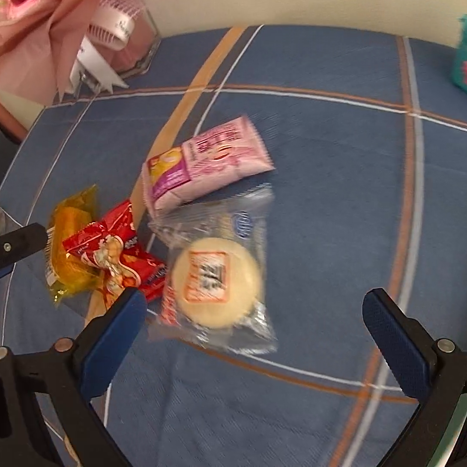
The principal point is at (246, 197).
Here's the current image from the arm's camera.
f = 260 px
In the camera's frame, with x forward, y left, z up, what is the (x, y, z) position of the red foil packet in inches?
(6.5, 3.7, -1.2)
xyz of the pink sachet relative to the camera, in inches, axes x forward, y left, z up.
(7.2, 1.3, 1.3)
